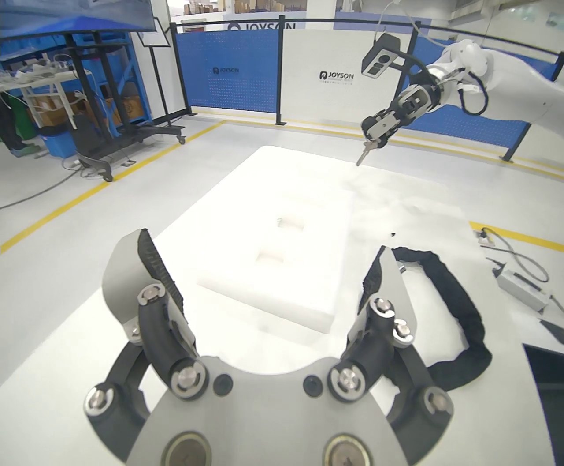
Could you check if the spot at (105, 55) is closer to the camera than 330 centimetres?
Yes
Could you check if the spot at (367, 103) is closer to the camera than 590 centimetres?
Yes
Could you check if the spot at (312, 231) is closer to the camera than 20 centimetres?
No
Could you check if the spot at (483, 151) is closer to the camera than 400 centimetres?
Yes
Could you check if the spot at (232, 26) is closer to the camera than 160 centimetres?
No
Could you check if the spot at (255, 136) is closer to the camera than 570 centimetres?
Yes
